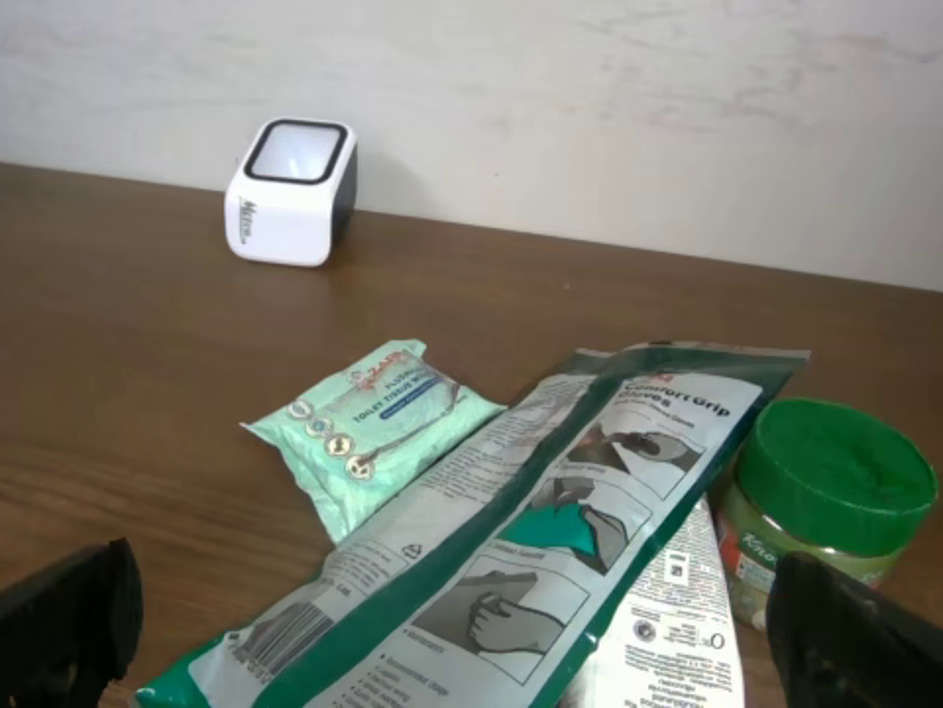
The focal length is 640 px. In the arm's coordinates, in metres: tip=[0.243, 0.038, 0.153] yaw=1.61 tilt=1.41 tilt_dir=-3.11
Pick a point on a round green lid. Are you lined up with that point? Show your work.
Round green lid: pixel (833, 474)
Where the gripper would land if it went straight down: below the image
Offset right in the image ≈ 0.154 m
Offset up in the image ≈ 0.116 m
Image right, in the arm's axes = (cos(yaw), sin(yaw)) = (cos(1.61), sin(1.61)) = (-0.039, 0.999)
Image up, in the arm's axes = (-sin(yaw), cos(yaw)) = (-0.999, -0.039)
Move = offset right × image right + offset up × image up = 0.154 × (-0.039, 0.999) + 0.116 × (-0.999, -0.039) = (-0.122, 0.149) m
Target = tip + move = (0.243, 0.038) + (-0.122, 0.149) = (0.121, 0.187) m
Distance to move = √((-0.122)² + 0.149²) = 0.193 m
Lined up (within 0.02 m)? 0.193 ≥ 0.02, so no
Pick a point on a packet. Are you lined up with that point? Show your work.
Packet: pixel (386, 415)
Where the gripper would land if it went straight down: below the image
Offset right in the image ≈ -0.022 m
Offset up in the image ≈ 0.200 m
Image right, in the arm's axes = (cos(yaw), sin(yaw)) = (cos(1.61), sin(1.61)) = (-0.039, 0.999)
Image up, in the arm's axes = (-sin(yaw), cos(yaw)) = (-0.999, -0.039)
Move = offset right × image right + offset up × image up = -0.022 × (-0.039, 0.999) + 0.200 × (-0.999, -0.039) = (-0.199, -0.030) m
Target = tip + move = (0.243, 0.038) + (-0.199, -0.030) = (0.044, 0.008) m
Distance to move = √((-0.199)² + (-0.030)²) = 0.201 m
Lined up (within 0.02 m)? 0.201 ≥ 0.02, so no
